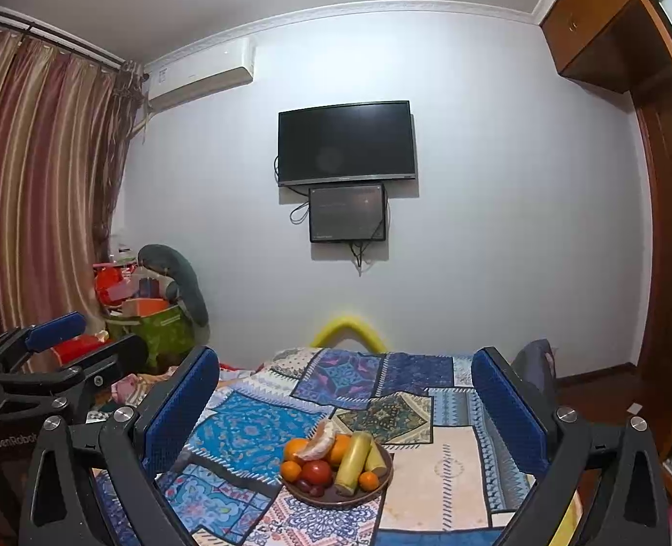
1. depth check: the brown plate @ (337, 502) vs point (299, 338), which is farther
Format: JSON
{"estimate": "point (299, 338)"}
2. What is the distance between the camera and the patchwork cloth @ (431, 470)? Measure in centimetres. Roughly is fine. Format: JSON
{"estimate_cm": 42}
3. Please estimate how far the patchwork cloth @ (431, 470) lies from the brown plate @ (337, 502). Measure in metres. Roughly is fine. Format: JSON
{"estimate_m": 0.18}
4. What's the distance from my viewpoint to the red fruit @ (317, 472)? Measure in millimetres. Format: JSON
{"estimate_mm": 404}
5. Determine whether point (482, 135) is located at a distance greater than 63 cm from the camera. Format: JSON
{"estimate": true}
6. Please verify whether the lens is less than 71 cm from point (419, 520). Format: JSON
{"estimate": true}
